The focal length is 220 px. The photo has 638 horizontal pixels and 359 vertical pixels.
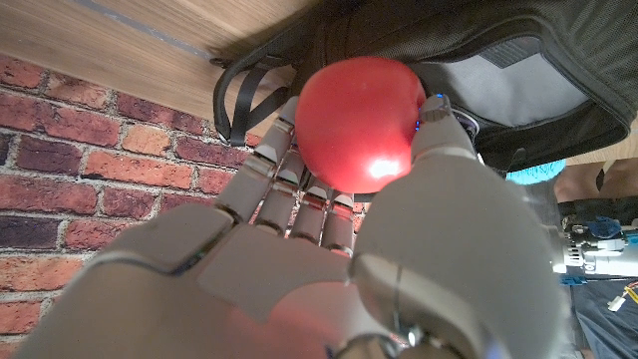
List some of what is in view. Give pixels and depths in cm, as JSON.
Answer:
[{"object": "ball", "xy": [357, 122], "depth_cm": 10.2}]

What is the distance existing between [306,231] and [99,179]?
593 millimetres

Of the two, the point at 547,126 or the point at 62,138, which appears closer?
the point at 547,126

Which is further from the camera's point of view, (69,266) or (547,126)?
(69,266)

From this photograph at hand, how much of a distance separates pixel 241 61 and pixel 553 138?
0.436m

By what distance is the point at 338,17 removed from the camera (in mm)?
248

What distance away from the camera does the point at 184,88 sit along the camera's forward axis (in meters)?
0.452

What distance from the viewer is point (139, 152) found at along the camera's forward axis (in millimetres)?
514

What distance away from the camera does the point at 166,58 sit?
370mm

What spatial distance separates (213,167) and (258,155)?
554 millimetres

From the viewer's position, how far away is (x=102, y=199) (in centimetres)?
47.7

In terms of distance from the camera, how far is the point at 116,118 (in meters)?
0.491

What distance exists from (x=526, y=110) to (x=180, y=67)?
0.543m

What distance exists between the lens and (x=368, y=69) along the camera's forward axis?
10.8cm

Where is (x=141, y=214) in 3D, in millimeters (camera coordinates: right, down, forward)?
(-421, 59, 511)

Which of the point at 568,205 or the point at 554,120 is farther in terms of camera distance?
the point at 568,205

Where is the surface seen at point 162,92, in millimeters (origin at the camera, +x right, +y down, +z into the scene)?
(-345, -189, 476)

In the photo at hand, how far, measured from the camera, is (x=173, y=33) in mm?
319
